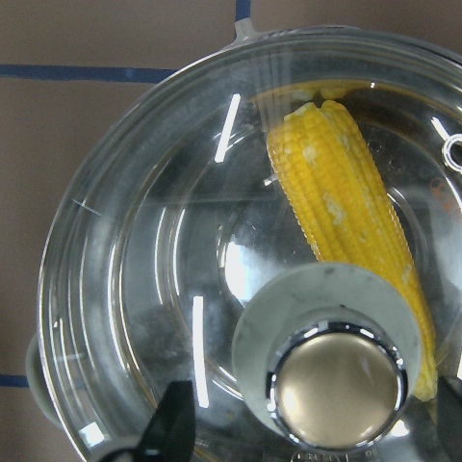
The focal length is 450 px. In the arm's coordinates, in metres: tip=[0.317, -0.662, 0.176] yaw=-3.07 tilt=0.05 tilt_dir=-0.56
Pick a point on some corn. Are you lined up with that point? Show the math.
Corn: pixel (328, 175)
Going straight down, the gripper lands at: (313, 392)
Error right in the image ≈ 0.011 m
Error up in the image ≈ 0.079 m
Image right, in the arm's axes = (cos(yaw), sin(yaw)) = (cos(-3.07), sin(-3.07)) = (-0.997, -0.072)
Image up, in the arm's axes = (-sin(yaw), cos(yaw)) = (0.072, -0.997)
Move = error right × image right + error up × image up = 0.011 × (-0.997, -0.072) + 0.079 × (0.072, -0.997) = (-0.005, -0.080) m
Goal = tip + move = (0.317, -0.662) + (-0.005, -0.080) = (0.312, -0.742) m
Distance to move = √((-0.005)² + (-0.080)²) = 0.080 m
Lined up (within 0.02 m)? 0.080 ≥ 0.02, so no
